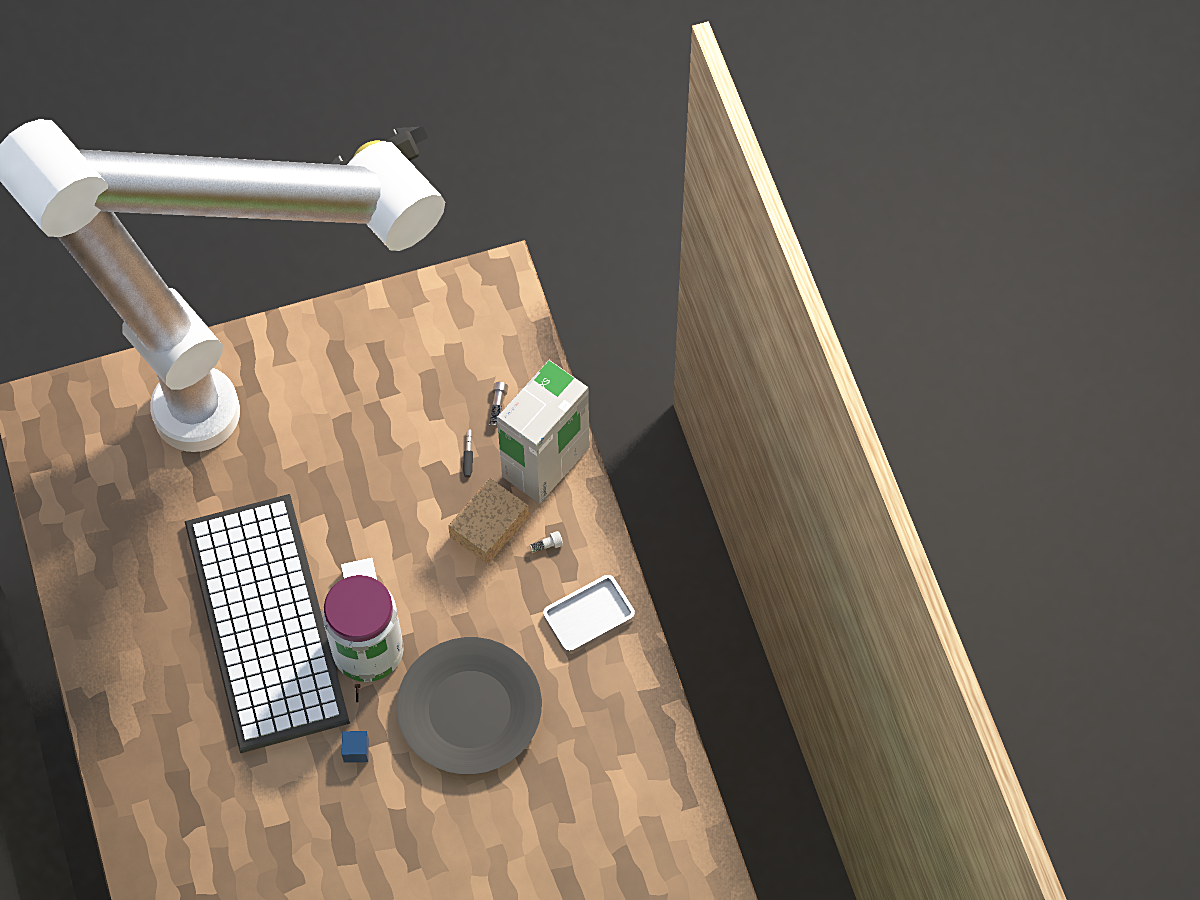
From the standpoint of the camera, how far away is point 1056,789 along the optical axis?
3522 mm

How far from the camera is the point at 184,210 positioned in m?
2.579

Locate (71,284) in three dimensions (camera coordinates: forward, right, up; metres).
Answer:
(3.881, -0.814, 0.255)

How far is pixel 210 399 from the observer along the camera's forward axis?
302.9cm

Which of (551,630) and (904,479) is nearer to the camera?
(551,630)

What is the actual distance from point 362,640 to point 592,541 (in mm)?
337

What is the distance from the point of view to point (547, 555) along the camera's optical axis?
3.013 metres

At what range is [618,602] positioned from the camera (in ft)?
9.788

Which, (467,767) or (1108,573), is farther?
(1108,573)

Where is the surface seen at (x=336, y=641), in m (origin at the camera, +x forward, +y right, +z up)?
(2.845, -0.297, -0.216)

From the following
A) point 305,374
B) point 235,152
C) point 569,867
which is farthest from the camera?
point 235,152

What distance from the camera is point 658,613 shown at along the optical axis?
143.28 inches

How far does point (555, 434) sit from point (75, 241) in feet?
2.053

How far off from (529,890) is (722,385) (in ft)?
2.686

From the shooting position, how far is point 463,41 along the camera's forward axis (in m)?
4.075

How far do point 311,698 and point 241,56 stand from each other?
1.492 meters

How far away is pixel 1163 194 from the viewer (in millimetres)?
3945

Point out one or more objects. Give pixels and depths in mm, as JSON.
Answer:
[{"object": "box", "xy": [488, 521], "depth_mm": 2995}, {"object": "jar", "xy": [363, 628], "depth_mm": 2826}]
